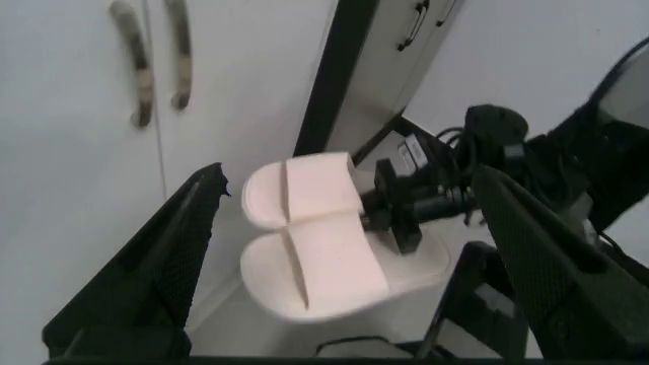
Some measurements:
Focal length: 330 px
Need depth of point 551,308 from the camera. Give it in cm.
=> About 8.1 centimetres from the camera.
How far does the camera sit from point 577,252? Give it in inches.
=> That's 3.2 inches.
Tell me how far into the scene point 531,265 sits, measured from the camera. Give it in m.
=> That's 0.089 metres.
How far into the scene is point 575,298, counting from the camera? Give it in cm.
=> I'd say 7.3 centimetres.
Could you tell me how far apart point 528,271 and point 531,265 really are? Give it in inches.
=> About 0.1 inches, straight-line.
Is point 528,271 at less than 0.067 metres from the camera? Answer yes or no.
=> no
